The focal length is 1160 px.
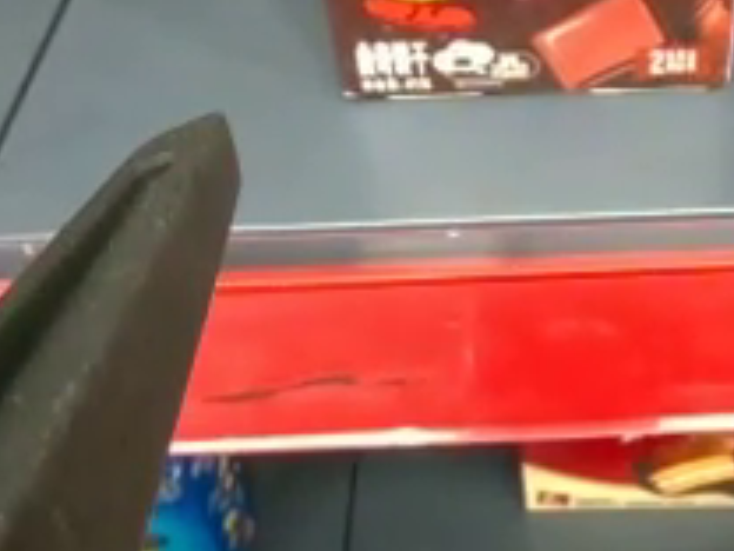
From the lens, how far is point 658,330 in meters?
0.24

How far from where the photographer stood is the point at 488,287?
0.24 m

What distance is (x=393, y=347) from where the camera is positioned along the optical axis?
25.0 cm

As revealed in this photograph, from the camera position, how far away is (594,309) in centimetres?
23.8

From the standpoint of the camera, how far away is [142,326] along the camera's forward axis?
104mm

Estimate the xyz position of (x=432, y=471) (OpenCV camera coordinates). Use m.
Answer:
(0.040, 0.111, 0.671)

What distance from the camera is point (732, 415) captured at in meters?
0.25

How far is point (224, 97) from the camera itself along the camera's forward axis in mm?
290

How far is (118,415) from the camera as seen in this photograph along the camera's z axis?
99 millimetres

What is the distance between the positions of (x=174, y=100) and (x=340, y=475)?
42.0 centimetres

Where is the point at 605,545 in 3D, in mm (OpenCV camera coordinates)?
(132, 149, 631)

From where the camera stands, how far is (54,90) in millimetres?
301

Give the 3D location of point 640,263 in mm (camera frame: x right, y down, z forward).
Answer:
(57, -2, 234)

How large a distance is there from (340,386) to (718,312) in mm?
83
